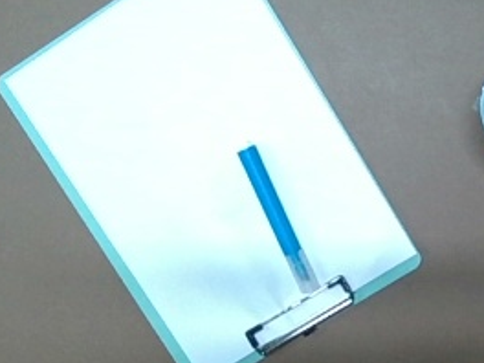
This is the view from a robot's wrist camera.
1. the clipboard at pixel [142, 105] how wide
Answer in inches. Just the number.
8.7
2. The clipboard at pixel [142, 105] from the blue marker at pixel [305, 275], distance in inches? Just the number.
7.5
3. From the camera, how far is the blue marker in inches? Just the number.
23.0
